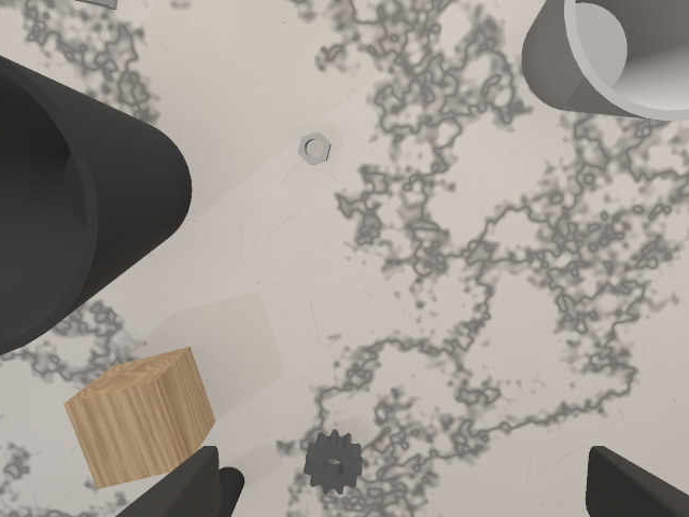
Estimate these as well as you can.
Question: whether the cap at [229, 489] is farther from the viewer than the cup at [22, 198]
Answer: yes

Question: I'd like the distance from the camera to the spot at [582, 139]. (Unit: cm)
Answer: 23.0 centimeters

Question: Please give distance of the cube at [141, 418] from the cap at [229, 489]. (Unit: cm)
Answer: 6.1 centimeters

